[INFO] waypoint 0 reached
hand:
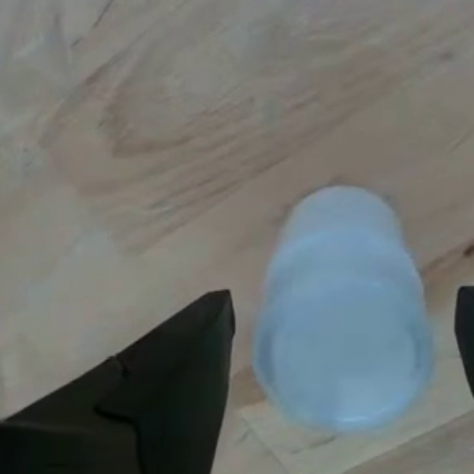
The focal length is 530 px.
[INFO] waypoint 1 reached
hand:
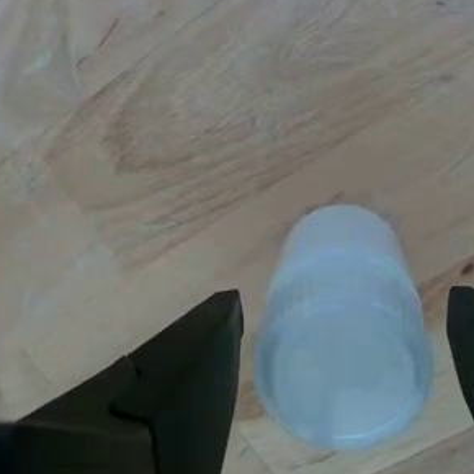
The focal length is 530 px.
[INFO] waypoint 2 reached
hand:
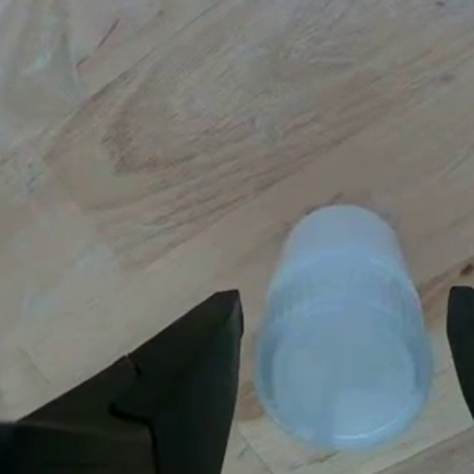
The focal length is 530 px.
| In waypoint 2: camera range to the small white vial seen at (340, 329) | 4 in |
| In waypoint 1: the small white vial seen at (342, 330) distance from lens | 4 in |
